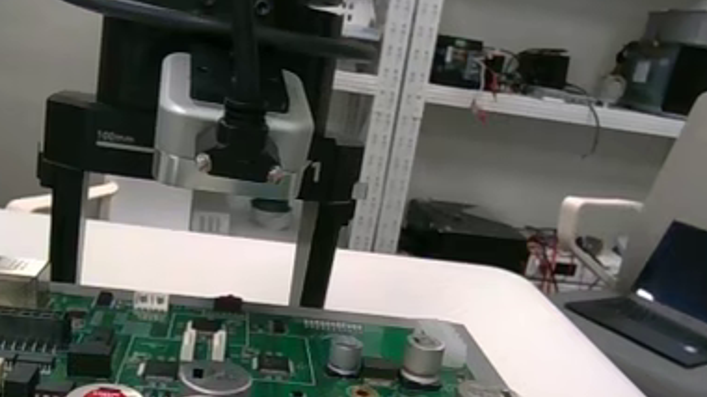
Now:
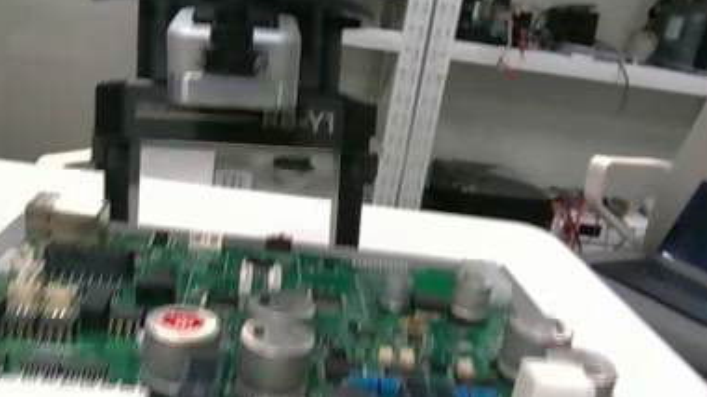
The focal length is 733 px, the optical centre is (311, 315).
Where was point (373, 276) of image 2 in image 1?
[324, 339]
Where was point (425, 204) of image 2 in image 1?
[401, 244]
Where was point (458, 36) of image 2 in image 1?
[432, 79]
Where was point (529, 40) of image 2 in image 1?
[501, 83]
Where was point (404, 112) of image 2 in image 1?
[380, 153]
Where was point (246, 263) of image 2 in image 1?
[190, 328]
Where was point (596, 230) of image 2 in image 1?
[571, 269]
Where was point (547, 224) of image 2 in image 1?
[522, 265]
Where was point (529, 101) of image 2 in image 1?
[503, 142]
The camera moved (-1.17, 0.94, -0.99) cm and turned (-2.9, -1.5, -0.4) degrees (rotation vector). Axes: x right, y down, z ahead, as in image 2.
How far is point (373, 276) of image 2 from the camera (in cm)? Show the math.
Same point in image 1: (324, 339)
Lens distortion: small
Without the rotation = (324, 339) rotated by (2.9, 1.5, 0.4) degrees = (343, 302)
Disparity in x = 343 - 373 = -30 px
Pixels from centre = 343 - 311 = 32 px
Depth = (focal length × move right - pixels from centre × move ahead) / disparity = (733 × (-1.17) - 32 × (-0.99)) / (-30) = (-857.61 - (-31.68)) / (-30) = -825.93 / (-30) = 27.5 cm
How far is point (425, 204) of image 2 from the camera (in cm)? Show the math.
Same point in image 1: (401, 244)
Lens distortion: small
Without the rotation = (401, 244) rotated by (2.9, 1.5, 0.4) degrees = (422, 207)
Disparity in x = 422 - 425 = -3 px, too small to triangulate
Depth by eye ≈ 268.0 cm
